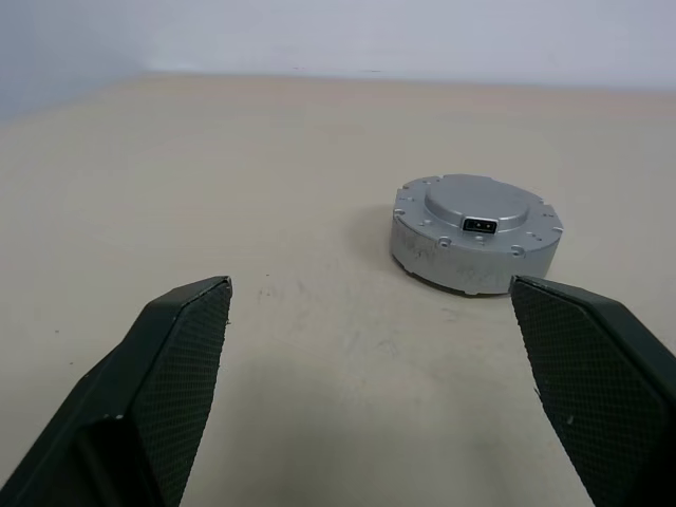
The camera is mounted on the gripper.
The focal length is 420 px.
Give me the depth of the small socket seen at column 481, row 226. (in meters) 0.189 meters
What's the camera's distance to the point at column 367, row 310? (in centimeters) 18.9 centimeters
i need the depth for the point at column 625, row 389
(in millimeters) 63 millimeters
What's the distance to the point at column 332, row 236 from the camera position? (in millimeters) 241 millimeters
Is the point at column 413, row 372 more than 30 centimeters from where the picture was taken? no
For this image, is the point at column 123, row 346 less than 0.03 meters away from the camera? no
